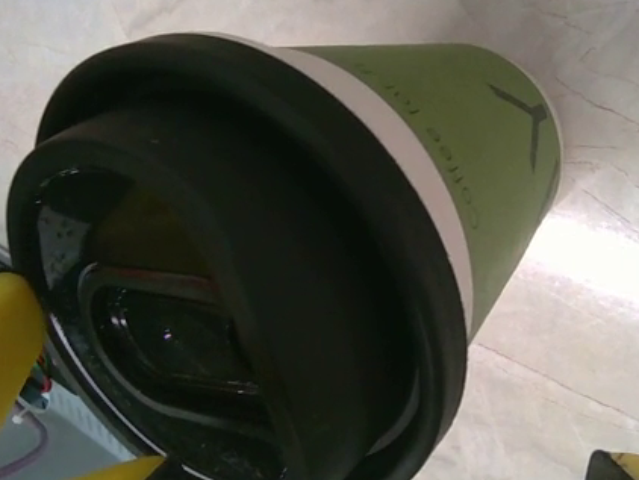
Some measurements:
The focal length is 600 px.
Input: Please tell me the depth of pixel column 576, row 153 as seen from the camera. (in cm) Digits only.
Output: 16.9
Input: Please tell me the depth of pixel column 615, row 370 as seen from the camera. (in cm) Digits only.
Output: 18.4
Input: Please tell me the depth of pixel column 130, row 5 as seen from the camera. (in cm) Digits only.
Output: 26.0
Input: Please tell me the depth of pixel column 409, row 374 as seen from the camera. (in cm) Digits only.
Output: 8.7
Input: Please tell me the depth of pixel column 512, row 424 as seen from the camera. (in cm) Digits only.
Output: 21.7
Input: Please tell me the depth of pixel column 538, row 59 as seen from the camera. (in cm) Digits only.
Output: 16.6
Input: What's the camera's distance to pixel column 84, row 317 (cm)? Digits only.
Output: 10.9
